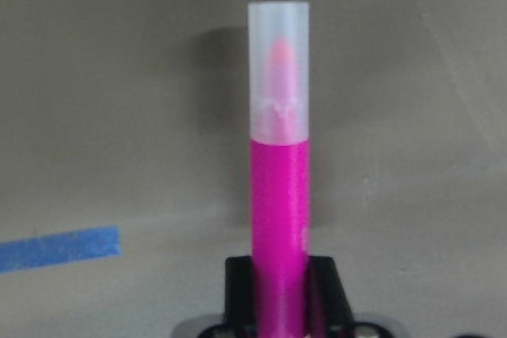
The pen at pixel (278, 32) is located 7.5 cm from the end effector's fingertips.
